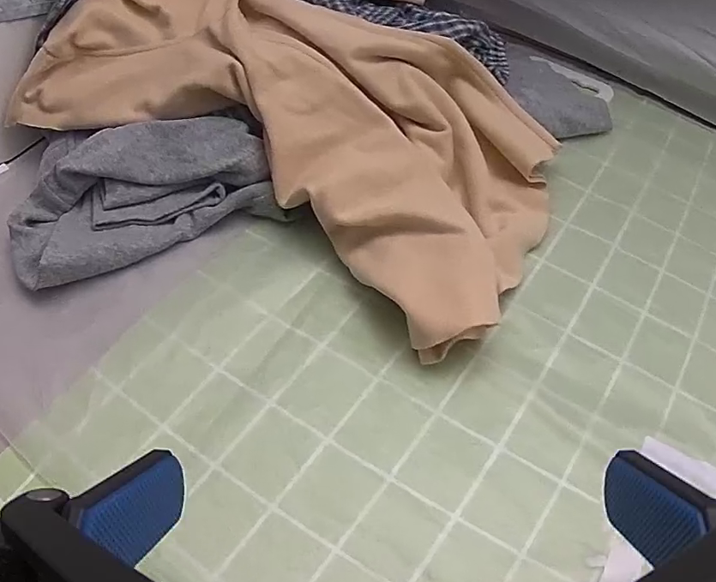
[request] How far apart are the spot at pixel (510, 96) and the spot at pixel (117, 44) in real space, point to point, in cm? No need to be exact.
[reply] My estimate is 31 centimeters.
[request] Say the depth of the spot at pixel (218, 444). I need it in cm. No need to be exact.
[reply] That's 32 centimeters.
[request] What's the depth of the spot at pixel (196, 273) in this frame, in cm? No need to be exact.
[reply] I'd say 40 centimeters.
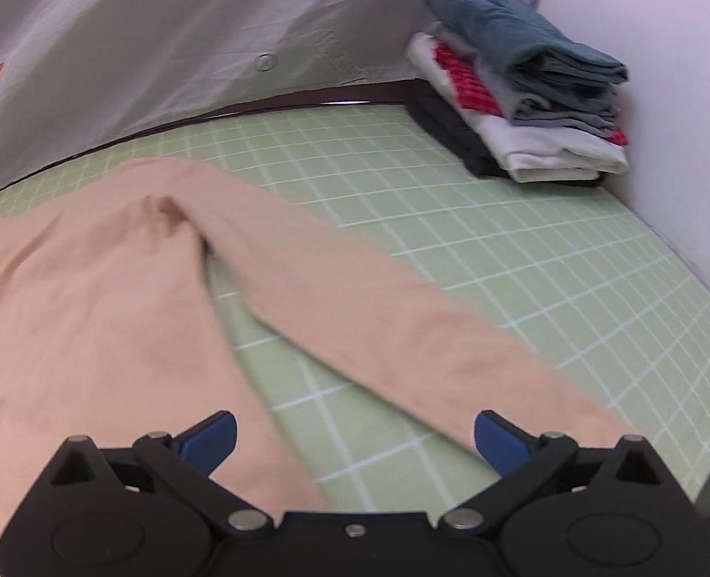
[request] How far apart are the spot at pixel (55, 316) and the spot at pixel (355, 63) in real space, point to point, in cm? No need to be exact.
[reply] My estimate is 53 centimeters.
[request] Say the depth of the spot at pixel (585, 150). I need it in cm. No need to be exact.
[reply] That's 37 centimeters.
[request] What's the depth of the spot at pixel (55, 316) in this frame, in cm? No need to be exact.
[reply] I'd say 21 centimeters.
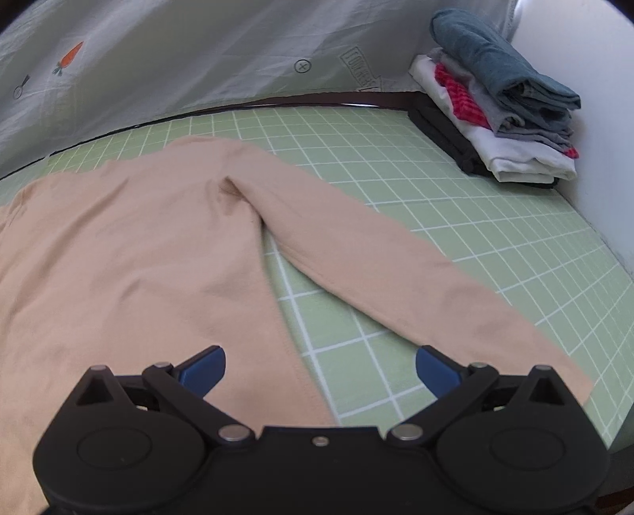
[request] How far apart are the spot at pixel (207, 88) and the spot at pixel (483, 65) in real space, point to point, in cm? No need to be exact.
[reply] My estimate is 45 centimeters.
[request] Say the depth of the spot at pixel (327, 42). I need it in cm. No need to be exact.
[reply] That's 39 centimeters.
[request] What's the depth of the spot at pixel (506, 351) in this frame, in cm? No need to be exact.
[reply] I'd say 20 centimeters.
